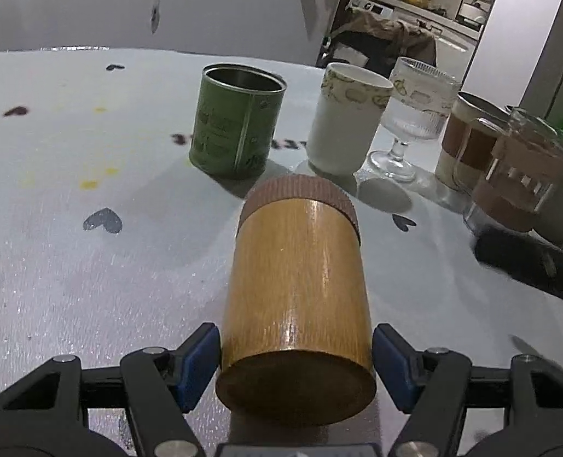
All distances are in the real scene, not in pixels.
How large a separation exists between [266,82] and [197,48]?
980mm

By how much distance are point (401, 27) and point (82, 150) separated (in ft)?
4.33

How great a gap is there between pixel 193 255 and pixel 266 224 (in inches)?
4.28

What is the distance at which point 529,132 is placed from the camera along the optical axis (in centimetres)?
30.5

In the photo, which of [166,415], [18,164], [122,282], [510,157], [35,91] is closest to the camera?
[166,415]

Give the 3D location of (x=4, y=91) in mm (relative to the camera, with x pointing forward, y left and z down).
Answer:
(403, 347, -172)

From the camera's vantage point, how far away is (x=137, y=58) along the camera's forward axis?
0.57 metres

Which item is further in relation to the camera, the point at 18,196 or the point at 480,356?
the point at 18,196

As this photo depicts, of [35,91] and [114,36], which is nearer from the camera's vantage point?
[35,91]

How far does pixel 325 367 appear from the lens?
123 millimetres

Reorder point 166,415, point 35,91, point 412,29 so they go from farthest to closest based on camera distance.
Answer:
point 412,29
point 35,91
point 166,415

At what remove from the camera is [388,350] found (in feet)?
0.39

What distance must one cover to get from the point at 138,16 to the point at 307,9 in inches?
21.32

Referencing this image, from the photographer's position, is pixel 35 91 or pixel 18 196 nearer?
pixel 18 196

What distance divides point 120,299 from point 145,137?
8.10 inches

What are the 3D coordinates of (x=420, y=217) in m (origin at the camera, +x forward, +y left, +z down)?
(0.373, -0.132, -0.011)

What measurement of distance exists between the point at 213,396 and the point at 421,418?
0.14m

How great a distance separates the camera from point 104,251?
244 mm

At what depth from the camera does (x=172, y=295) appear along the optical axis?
231mm

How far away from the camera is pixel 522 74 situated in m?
1.62

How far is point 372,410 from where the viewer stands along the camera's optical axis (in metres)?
0.20

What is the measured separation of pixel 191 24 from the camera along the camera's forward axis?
3.724 feet

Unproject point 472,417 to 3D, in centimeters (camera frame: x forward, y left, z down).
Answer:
(19.9, -10.9, 10.9)
